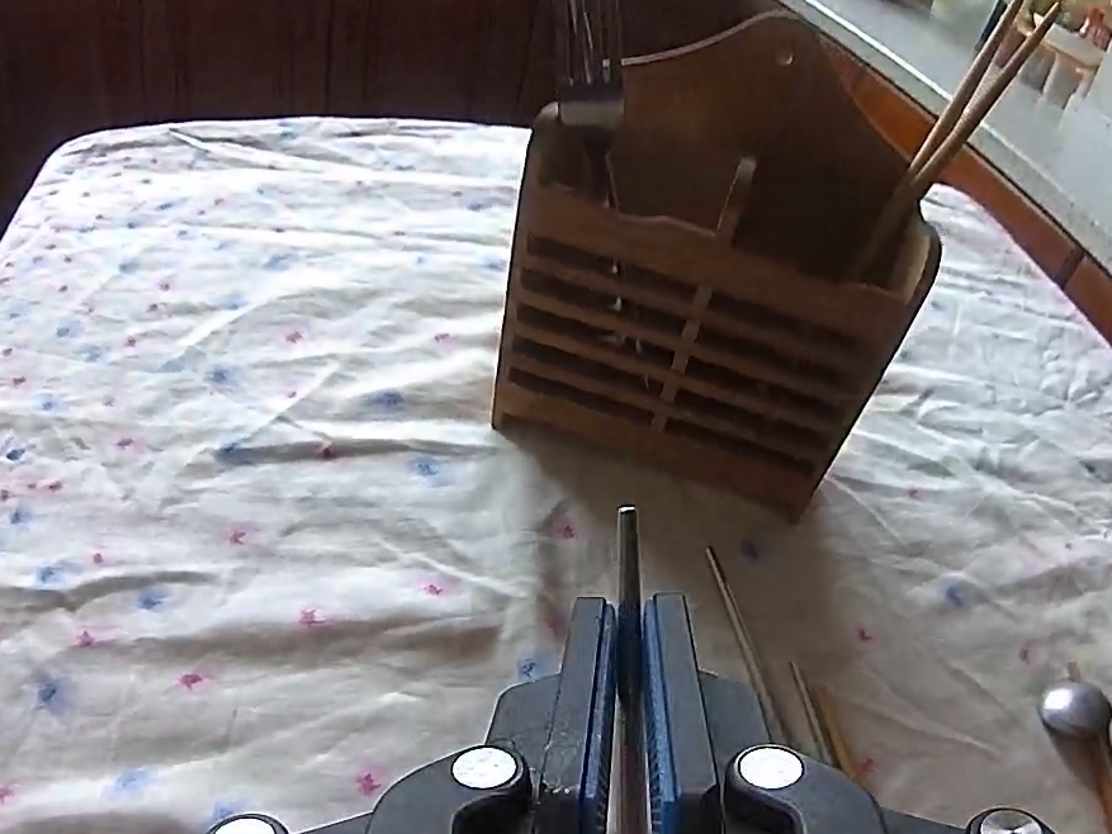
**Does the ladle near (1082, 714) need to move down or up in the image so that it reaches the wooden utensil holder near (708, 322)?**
Up

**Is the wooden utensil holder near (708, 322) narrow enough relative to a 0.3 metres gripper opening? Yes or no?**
Yes

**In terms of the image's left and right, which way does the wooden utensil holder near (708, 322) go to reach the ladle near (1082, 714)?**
Right

